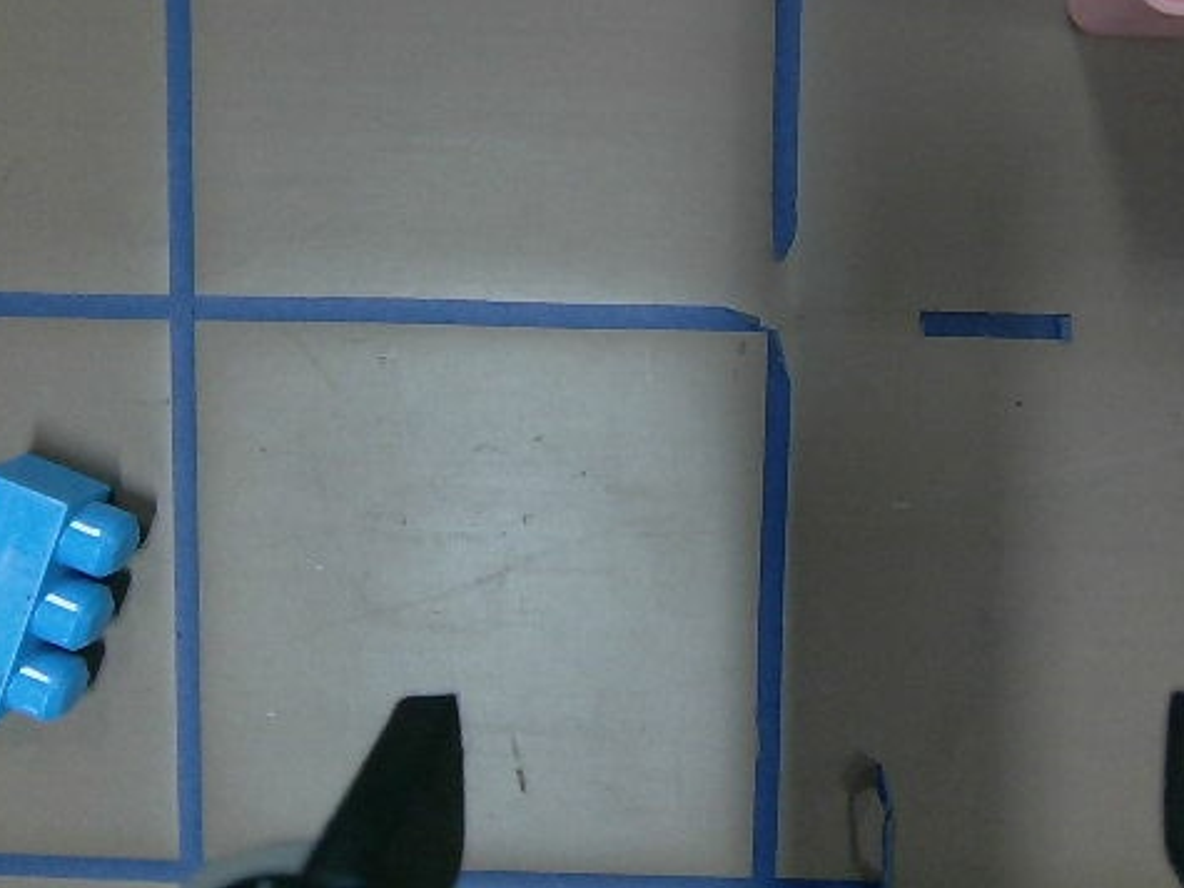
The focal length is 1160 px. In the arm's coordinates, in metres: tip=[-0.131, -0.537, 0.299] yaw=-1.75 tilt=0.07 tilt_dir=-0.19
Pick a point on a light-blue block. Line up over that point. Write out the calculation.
Light-blue block: at (33, 589)
Spot straight below the gripper: (769, 408)
Gap right in the picture ≈ -0.286 m
Gap up in the picture ≈ -0.060 m
Picture right, in the arm's axes = (cos(yaw), sin(yaw)) = (cos(-1.75), sin(-1.75)) = (-0.178, -0.984)
Picture up, in the arm's axes = (-sin(yaw), cos(yaw)) = (0.984, -0.178)
Move = gap right × picture right + gap up × picture up = -0.286 × (-0.178, -0.984) + (-0.060) × (0.984, -0.178) = (-0.008, 0.292) m
Target = tip + move = (-0.131, -0.537) + (-0.008, 0.292) = (-0.139, -0.245) m
Length of the move = √((-0.008)² + 0.292²) = 0.292 m
Lined up to begin with (within 0.02 m)? 0.292 ≥ 0.02, so no
